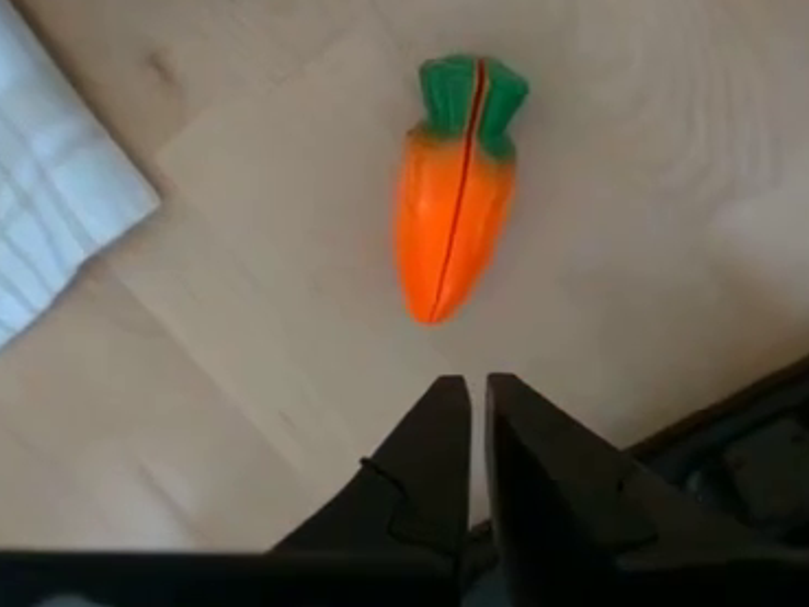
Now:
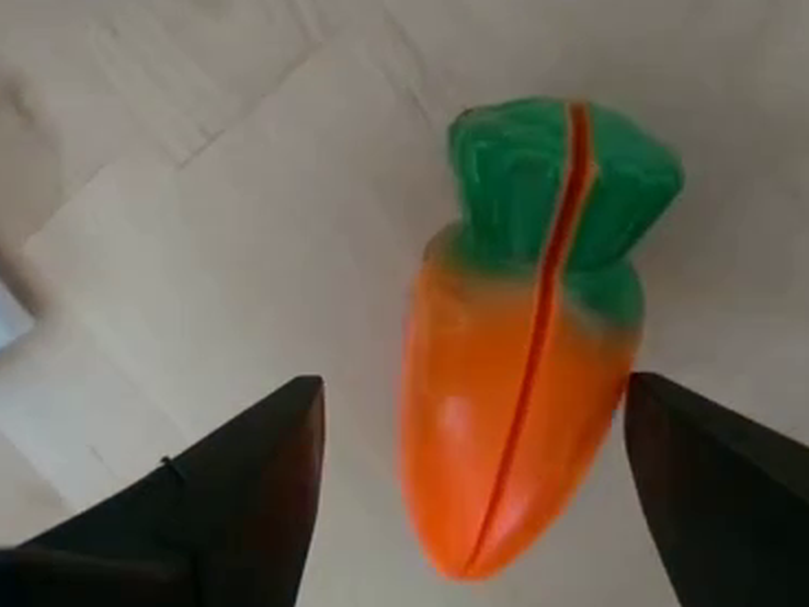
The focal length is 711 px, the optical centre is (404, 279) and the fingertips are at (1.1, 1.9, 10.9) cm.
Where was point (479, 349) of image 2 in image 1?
[437, 176]
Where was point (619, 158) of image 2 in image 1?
[499, 78]
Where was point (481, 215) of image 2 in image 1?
[435, 110]
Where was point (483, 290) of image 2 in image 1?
[440, 145]
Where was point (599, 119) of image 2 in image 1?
[490, 63]
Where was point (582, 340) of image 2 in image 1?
[486, 170]
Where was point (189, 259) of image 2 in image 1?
[261, 156]
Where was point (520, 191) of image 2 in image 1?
[454, 96]
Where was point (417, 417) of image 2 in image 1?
[406, 219]
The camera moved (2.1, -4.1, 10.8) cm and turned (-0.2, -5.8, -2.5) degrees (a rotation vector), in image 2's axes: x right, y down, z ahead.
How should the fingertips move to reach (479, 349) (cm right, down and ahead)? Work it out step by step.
Same point in image 1: (437, 176)
Lens distortion: small
Corrected for the turn = (437, 176) rotated by (0.2, 5.8, 2.5) degrees = (514, 176)
Shift in y = 176 − 349 = -173 px
Pixels from centre = 176 − 279 = -103 px
Depth = (focal length × move down − pixels from centre × move ahead) ÷ shift = (711 × (-4.1) − (-103) × 10.8) ÷ (-173) = (-2915.1 − (-1112.4)) ÷ (-173) = -1802.7 ÷ (-173) = 10.4 cm
Right of the camera = (x − centre x) × depth ÷ focal length = (479 − 404) × 10.4 ÷ 711 = 1.1 cm
Down from the camera = (y − centre y) × depth ÷ focal length = (349 − 279) × 10.4 ÷ 711 = 1.0 cm
From the fingertips = (right, down, depth) − fingertips = (1.1, 1.0, 10.4) − (1.1, 1.9, 10.9) = (0.0, -0.9, -0.5) cm
Between the fingers? yes
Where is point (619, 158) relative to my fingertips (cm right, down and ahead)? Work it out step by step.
Same point in image 1: (499, 78)
Lens distortion: small
Corrected for the turn = (499, 78) rotated by (0.2, 5.8, 2.5) degrees = (583, 77)
Shift in y = 77 − 158 = -81 px
Pixels from centre = 77 − 279 = -202 px
Depth = (focal length × move down − pixels from centre × move ahead) ÷ shift = (711 × (-4.1) − (-202) × 10.8) ÷ (-81) = (-2915.1 − (-2181.6)) ÷ (-81) = -733.5 ÷ (-81) = 9.1 cm
Right of the camera = (x − centre x) × depth ÷ focal length = (619 − 404) × 9.1 ÷ 711 = 2.8 cm
Down from the camera = (y − centre y) × depth ÷ focal length = (158 − 279) × 9.1 ÷ 711 = -1.5 cm
From the fingertips = (right, down, depth) − fingertips = (2.8, -1.5, 9.1) − (1.1, 1.9, 10.9) = (1.7, -3.4, -1.8) cm
Between the fingers? no
